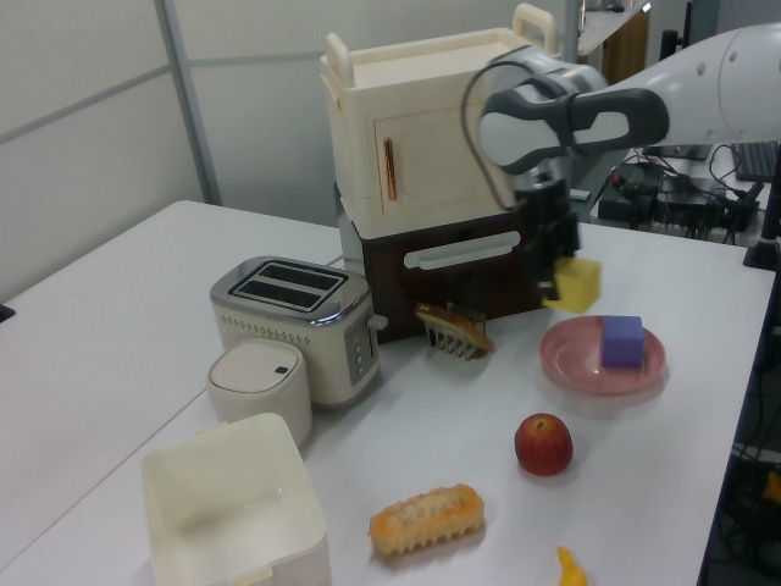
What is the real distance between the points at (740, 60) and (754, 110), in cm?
4.8
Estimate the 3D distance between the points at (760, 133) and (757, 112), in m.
0.027
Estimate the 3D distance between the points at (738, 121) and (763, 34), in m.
0.077
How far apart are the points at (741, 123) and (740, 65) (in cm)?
5.3
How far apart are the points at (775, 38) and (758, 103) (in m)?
0.057
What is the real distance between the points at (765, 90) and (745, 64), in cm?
3.3
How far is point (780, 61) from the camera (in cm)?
64.7
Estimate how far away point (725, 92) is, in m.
0.689
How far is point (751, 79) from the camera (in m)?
0.667
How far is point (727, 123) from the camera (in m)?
0.705
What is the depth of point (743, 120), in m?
0.689
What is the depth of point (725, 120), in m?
0.704
